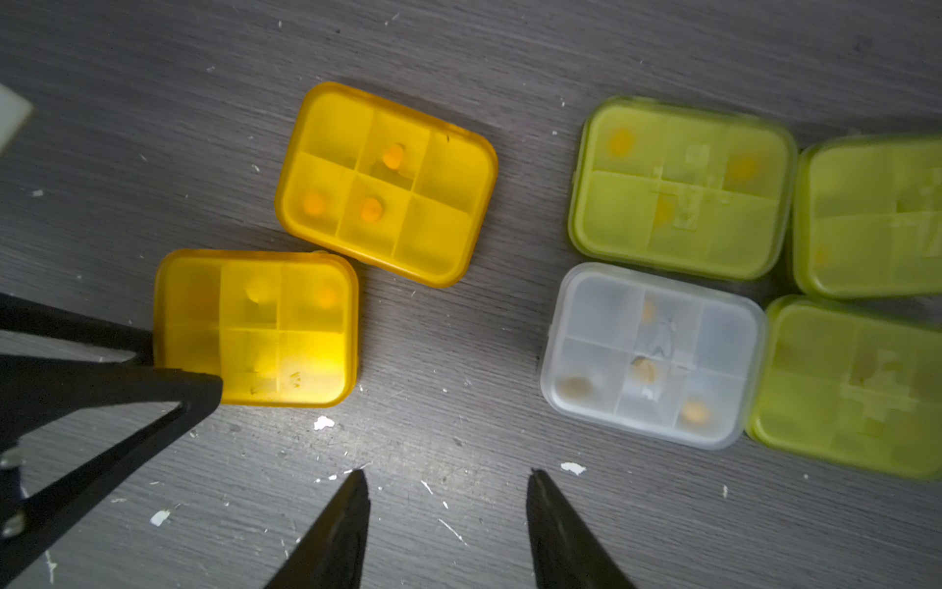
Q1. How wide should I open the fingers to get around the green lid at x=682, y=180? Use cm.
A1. approx. 9.3 centimeters

